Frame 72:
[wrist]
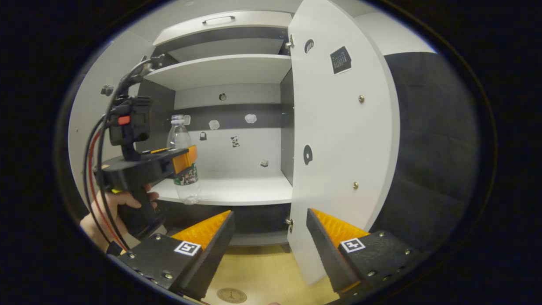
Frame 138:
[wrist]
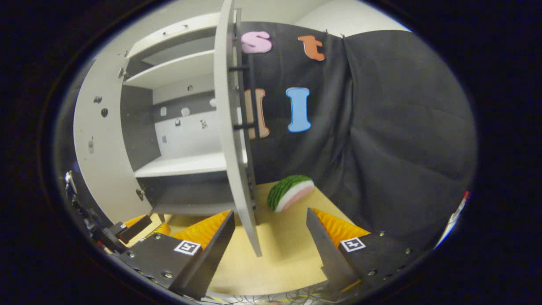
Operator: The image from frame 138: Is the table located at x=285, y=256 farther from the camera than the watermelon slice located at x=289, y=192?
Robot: No
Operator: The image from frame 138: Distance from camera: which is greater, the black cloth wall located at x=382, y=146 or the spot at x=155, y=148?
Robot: My answer is the black cloth wall located at x=382, y=146.
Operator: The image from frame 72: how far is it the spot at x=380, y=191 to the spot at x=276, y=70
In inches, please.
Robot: My estimate is 19.3 inches.
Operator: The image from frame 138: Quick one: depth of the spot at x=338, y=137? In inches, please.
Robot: The spot at x=338, y=137 sits about 32.0 inches away.
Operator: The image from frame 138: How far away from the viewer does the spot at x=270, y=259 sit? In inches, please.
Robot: The spot at x=270, y=259 sits about 13.1 inches away.
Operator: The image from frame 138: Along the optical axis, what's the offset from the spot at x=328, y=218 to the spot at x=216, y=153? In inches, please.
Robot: My estimate is 18.4 inches.
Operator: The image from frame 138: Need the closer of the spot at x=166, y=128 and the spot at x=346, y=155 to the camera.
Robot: The spot at x=166, y=128, I think.
